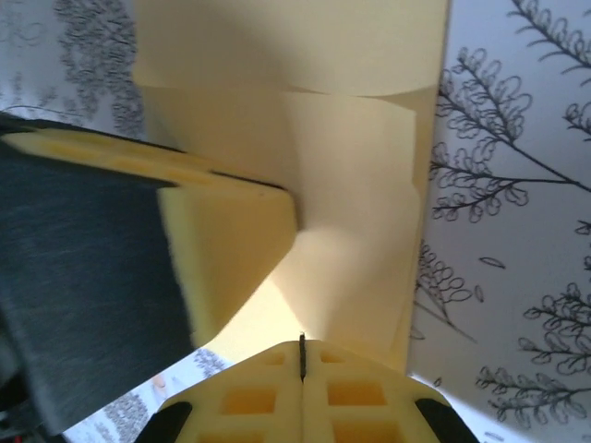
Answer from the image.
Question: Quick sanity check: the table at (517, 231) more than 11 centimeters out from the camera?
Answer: no

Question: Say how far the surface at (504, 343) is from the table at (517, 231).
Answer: around 2.6 centimeters

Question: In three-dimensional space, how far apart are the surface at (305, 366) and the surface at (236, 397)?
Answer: around 1.5 centimeters

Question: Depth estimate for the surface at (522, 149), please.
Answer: around 6.8 centimeters

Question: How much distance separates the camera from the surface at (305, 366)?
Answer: around 7.5 centimeters

